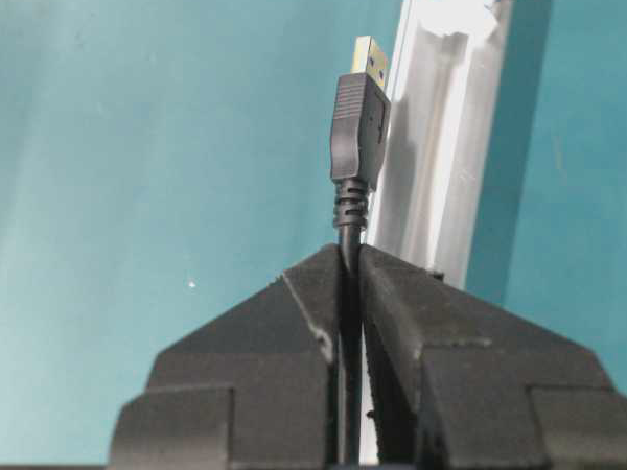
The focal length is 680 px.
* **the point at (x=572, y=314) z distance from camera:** 215 millimetres
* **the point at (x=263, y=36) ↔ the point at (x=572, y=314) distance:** 134 millimetres
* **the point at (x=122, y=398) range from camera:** 203 millimetres
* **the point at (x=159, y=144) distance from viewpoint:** 216 millimetres
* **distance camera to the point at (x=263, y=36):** 223 millimetres
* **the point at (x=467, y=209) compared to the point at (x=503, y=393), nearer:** the point at (x=503, y=393)
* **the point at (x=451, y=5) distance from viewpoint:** 189 millimetres
